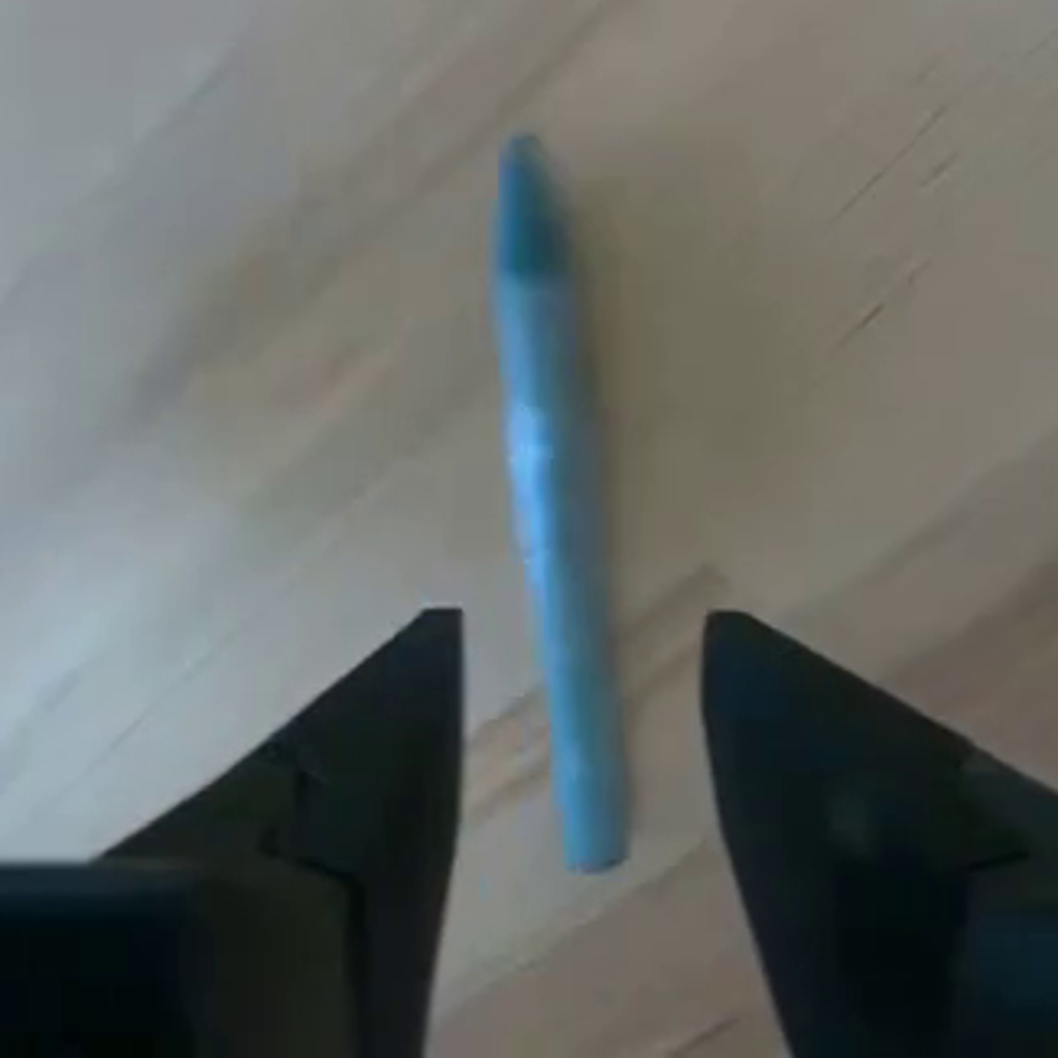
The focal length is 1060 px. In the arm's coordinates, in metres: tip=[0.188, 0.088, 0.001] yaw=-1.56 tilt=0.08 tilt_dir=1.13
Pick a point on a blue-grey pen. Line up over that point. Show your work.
Blue-grey pen: pixel (555, 506)
Where the gripper would land: (601, 586)
Offset right in the picture ≈ -0.006 m
Offset up in the picture ≈ 0.011 m
Picture right, in the arm's axes = (cos(yaw), sin(yaw)) = (cos(-1.56), sin(-1.56)) = (0.011, -1.000)
Picture up, in the arm's axes = (-sin(yaw), cos(yaw)) = (1.000, 0.011)
Move = offset right × picture right + offset up × picture up = -0.006 × (0.011, -1.000) + 0.011 × (1.000, 0.011) = (0.011, 0.006) m
Target = tip + move = (0.188, 0.088) + (0.011, 0.006) = (0.199, 0.094) m
Distance to move = √(0.011² + 0.006²) = 0.013 m
Already lined up (within 0.02 m)? 0.013 < 0.02, so yes
